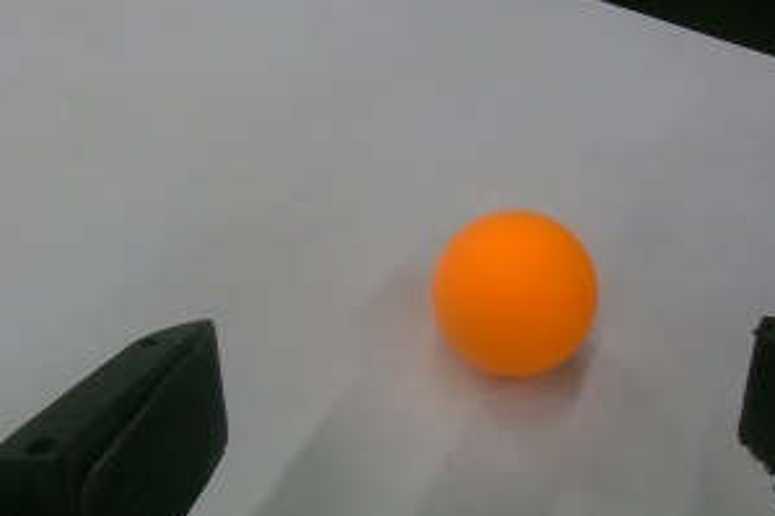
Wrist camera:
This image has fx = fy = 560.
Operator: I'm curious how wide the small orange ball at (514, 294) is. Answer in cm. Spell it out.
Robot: Four centimetres.
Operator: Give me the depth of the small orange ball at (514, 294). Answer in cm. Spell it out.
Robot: Twelve centimetres.
